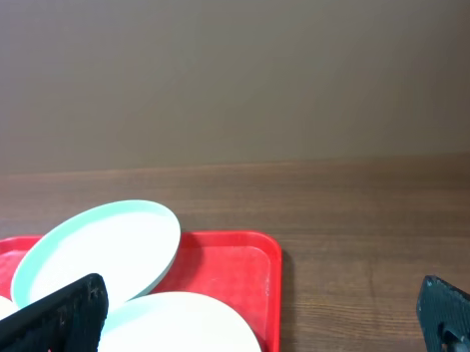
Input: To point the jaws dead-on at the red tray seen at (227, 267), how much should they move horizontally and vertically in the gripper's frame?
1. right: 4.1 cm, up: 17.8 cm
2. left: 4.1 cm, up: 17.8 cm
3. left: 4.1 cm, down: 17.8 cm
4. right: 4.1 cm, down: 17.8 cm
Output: 3.
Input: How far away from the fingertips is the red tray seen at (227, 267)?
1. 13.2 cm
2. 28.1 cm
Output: 2.
